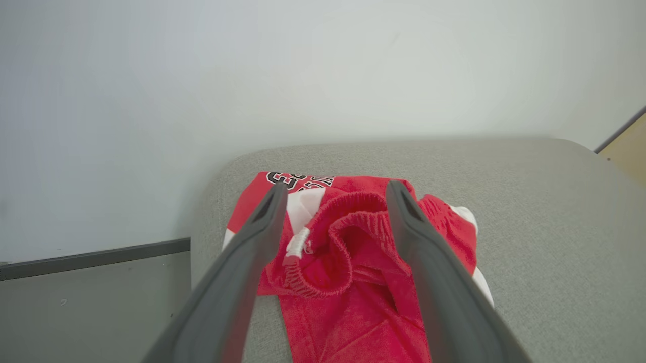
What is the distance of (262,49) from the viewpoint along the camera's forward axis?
33.9 centimetres

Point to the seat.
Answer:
(555, 227)

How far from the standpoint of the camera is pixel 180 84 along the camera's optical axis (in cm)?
34.2

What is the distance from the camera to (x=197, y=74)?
340 millimetres

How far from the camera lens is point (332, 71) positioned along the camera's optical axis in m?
0.39

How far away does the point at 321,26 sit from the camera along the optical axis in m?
0.34

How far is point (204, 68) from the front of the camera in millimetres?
336

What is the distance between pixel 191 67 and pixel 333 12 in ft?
0.67

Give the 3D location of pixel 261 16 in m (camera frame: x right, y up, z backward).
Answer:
(-0.077, 0.205, -0.310)

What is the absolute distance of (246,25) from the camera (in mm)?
313

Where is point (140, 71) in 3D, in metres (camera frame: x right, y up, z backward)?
(-0.234, 0.139, -0.314)

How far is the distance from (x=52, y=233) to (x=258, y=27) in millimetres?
526

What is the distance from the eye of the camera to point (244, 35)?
32.0cm
